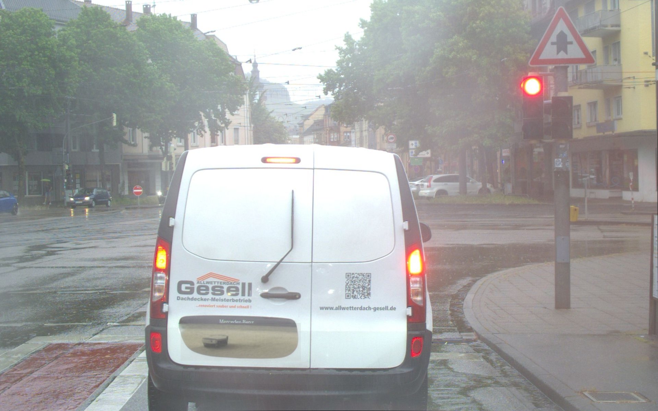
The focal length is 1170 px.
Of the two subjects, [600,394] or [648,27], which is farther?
[648,27]

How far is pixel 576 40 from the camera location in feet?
48.4

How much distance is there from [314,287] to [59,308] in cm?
148

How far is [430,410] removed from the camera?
6.84m

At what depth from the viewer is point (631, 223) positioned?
11.7 metres

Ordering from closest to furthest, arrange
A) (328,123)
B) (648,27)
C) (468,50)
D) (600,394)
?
(328,123)
(600,394)
(648,27)
(468,50)

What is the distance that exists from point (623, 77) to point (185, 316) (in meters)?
6.46

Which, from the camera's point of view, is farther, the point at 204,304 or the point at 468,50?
the point at 468,50

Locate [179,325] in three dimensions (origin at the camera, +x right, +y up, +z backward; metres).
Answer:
(-0.86, -0.72, -6.86)

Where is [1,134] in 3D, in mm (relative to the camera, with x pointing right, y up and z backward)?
(-21602, 4389, -78024)

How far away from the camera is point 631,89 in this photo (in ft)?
38.4

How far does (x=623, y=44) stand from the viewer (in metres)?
11.7

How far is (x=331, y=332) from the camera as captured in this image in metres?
6.83

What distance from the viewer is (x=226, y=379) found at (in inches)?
269

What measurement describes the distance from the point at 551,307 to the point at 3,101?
220ft

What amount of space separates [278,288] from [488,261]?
49.1 inches

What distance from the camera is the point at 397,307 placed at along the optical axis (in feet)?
22.5

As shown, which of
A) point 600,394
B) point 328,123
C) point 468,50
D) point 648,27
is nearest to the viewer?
point 328,123

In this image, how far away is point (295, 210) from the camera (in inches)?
270

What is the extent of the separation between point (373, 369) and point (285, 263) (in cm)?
80

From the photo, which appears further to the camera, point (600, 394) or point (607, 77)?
point (607, 77)

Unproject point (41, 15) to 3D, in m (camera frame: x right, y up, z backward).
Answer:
(-19.29, 12.46, -79.39)

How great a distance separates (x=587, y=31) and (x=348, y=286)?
8824 mm
